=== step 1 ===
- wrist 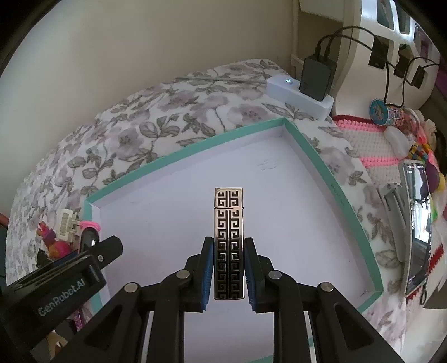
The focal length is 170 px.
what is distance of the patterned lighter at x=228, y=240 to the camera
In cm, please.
11.0 cm

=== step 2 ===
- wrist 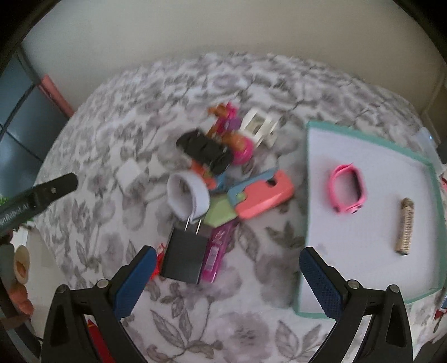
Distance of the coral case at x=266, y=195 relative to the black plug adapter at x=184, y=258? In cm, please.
10.3 cm

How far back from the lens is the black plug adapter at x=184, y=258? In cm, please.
15.2 cm

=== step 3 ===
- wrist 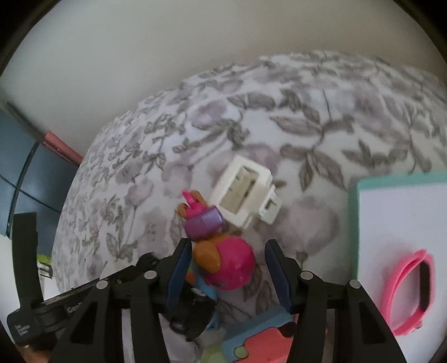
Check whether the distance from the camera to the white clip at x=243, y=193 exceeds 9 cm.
Yes

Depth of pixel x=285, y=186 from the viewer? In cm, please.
14.2 cm

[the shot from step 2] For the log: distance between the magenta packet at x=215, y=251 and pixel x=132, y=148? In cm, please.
24.1 cm

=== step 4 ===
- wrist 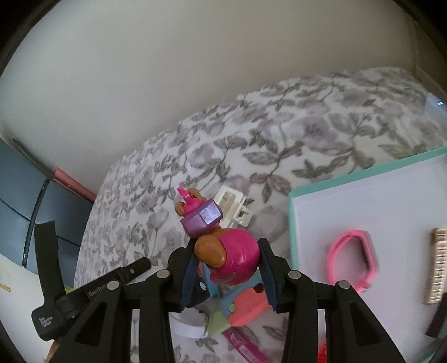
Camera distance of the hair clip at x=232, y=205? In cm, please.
21.5 cm

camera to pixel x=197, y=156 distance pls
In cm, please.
32.7 cm

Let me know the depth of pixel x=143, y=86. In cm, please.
42.1 cm

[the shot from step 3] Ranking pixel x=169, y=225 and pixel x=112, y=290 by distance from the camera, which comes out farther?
Pixel x=169, y=225

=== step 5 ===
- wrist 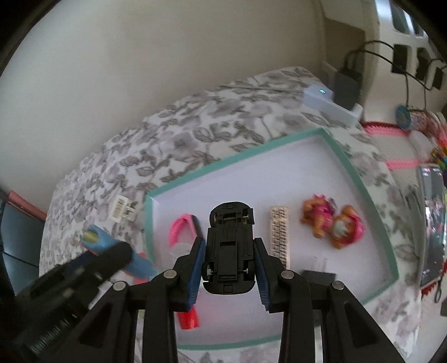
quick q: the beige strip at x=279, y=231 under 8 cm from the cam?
No

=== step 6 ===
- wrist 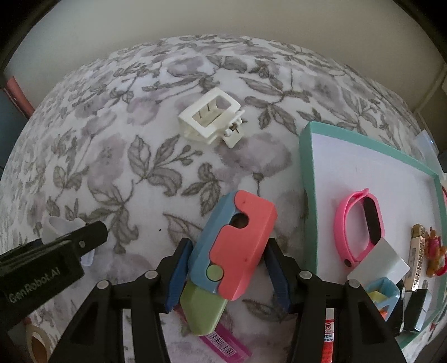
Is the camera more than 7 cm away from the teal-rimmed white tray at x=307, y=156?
Yes

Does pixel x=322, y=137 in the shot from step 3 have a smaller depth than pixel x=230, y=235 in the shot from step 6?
No

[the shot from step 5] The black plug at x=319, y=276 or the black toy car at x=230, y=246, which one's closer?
The black toy car

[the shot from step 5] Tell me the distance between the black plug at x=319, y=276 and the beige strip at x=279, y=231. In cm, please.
6.7 cm

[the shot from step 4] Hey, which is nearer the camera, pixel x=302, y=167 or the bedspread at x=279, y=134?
Pixel x=302, y=167

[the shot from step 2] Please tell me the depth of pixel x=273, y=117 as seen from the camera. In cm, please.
24.5 cm

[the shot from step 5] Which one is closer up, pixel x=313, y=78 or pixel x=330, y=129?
Pixel x=330, y=129

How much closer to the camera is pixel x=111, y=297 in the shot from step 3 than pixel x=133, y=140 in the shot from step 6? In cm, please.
10.4 cm

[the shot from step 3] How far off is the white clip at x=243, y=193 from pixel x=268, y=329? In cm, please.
10.0 cm

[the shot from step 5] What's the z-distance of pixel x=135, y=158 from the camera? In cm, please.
34.8 cm

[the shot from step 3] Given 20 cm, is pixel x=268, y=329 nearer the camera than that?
Yes

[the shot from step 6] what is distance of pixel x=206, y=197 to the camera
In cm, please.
13.6 cm

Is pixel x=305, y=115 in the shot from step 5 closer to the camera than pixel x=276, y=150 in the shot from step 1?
No

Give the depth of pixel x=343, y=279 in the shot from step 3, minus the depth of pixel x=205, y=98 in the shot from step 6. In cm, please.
-4.4 cm

